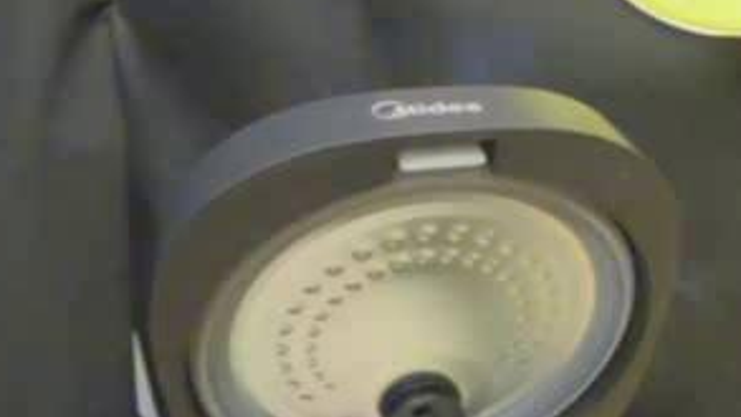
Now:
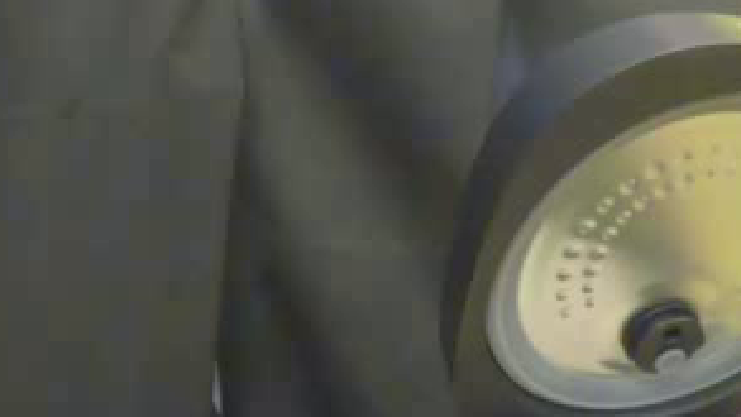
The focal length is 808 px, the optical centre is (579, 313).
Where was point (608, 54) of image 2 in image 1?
[239, 159]
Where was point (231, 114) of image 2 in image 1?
[124, 161]
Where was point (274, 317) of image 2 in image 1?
hidden
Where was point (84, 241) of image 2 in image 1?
out of view
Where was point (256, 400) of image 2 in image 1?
out of view
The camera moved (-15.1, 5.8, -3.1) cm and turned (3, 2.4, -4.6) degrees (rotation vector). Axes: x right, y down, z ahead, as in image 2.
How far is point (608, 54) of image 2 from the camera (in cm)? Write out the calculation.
Same point in image 1: (239, 159)
Lens distortion: too large to triangulate
Estimated depth ≈ 30.8 cm
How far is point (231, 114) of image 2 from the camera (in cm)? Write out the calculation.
Same point in image 1: (124, 161)
Lens distortion: too large to triangulate
Estimated depth ≈ 85.6 cm
